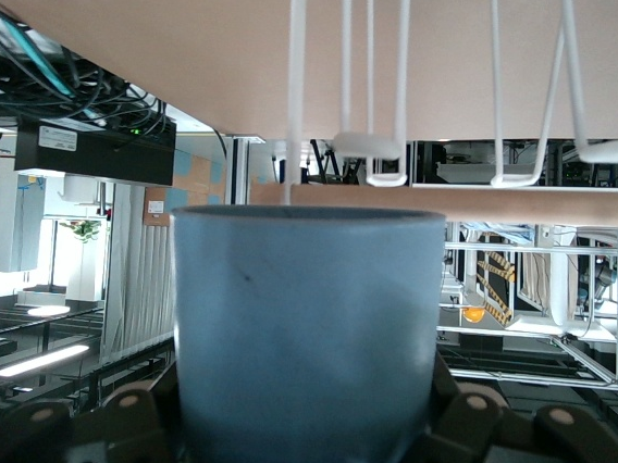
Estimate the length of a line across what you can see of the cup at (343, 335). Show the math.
True size: about 6.8 cm
Edge pixels: (175, 335), (435, 335)
Size in pixels = 435 - 175 = 260 px
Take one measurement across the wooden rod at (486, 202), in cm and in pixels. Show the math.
True size: about 1.2 cm
Edge pixels: (486, 221), (487, 190)
Size in pixels = sqrt((487 - 486)^2 + (221 - 190)^2) = 31 px
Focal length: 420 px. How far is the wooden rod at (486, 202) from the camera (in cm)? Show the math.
Distance from the camera = focal length * true size / size in pixels = 420 * 1.2 / 31 = 16.3 cm
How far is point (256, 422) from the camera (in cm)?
9.4
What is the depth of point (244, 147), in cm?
87.8
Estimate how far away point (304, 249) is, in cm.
8.9
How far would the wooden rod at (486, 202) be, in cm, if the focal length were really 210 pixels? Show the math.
Distance from the camera = focal length * true size / size in pixels = 210 * 1.2 / 31 = 8.1 cm
